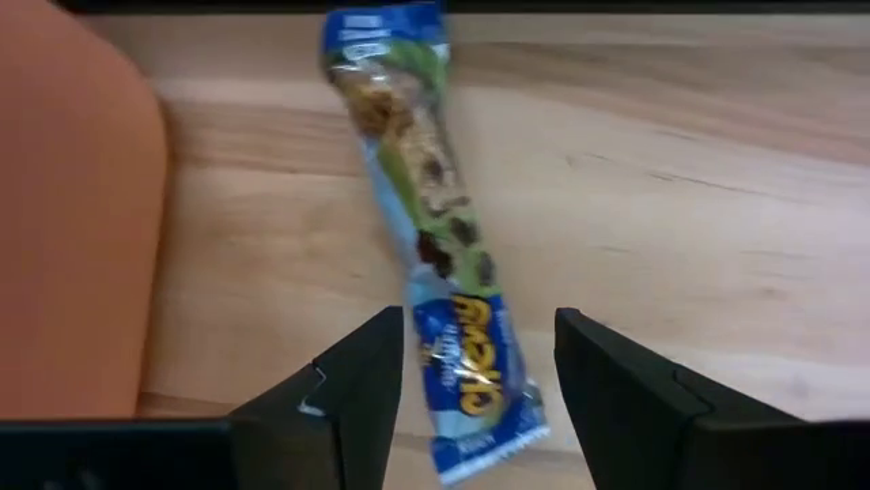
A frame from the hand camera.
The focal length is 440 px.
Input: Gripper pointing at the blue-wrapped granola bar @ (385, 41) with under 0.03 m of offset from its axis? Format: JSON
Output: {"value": false}
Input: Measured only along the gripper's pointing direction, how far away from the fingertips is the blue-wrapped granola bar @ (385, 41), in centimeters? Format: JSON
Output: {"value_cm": 4}
